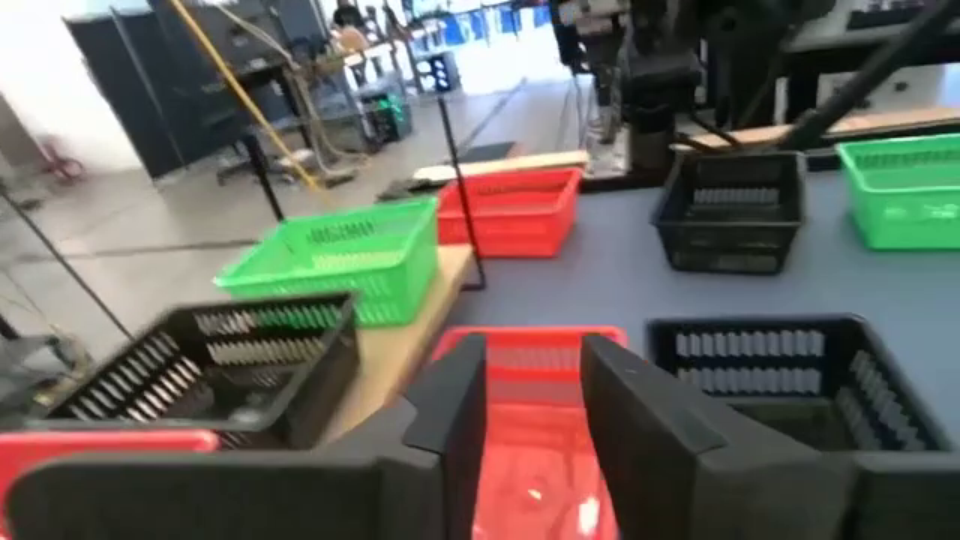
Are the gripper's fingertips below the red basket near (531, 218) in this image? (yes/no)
Yes.
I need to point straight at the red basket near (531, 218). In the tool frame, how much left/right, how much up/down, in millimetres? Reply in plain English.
In gripper coordinates, pointing the fingers straight at the red basket near (531, 218) calls for a shift of 35 millimetres right and 54 millimetres down.
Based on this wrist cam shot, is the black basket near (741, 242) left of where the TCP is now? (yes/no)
no
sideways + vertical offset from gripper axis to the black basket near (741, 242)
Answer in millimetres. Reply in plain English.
Aligning the claw with the black basket near (741, 242) in the gripper frame takes 193 millimetres right and 51 millimetres down.
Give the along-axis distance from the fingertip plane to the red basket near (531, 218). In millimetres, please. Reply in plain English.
The fingertips would draw even with the red basket near (531, 218) after a forward move of 368 millimetres.
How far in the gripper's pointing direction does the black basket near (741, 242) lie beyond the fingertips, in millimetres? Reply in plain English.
The remaining forward travel before the fingers are even with the black basket near (741, 242) is 273 millimetres.
